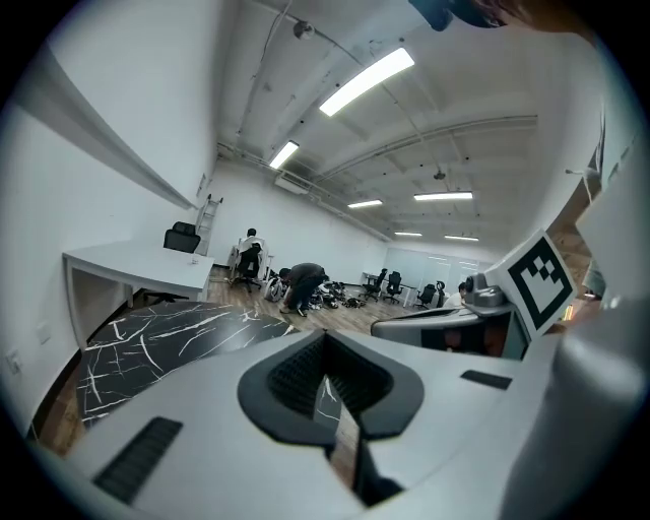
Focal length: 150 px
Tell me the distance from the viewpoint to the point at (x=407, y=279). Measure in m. 5.88 m.
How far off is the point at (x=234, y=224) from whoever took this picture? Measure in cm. 392 cm.
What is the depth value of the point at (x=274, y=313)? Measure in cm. 233 cm.
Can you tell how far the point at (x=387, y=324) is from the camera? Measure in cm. 14 cm.
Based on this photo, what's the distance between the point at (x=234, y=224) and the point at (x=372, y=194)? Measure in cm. 450 cm.
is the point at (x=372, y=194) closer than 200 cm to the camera No.
